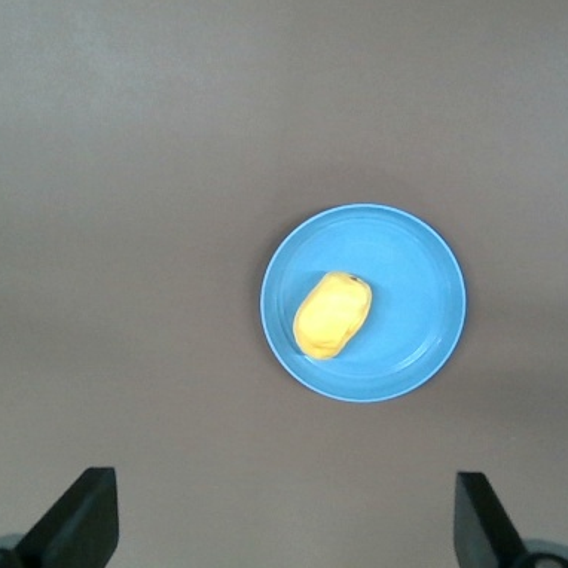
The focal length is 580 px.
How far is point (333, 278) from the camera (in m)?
0.540
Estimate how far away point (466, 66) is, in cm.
53.5
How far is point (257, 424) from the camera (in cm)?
60.6
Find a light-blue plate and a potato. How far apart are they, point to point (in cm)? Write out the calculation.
Light-blue plate: pixel (373, 241), depth ≈ 56.5 cm
Potato: pixel (333, 311), depth ≈ 53.0 cm
Gap across the image ≈ 7.7 cm
Depth gap = 56.5 − 53.0 = 3.5 cm
Distance = √(gap across the image² + depth gap²) = √(7.7² + 3.5²) = 8.5 cm
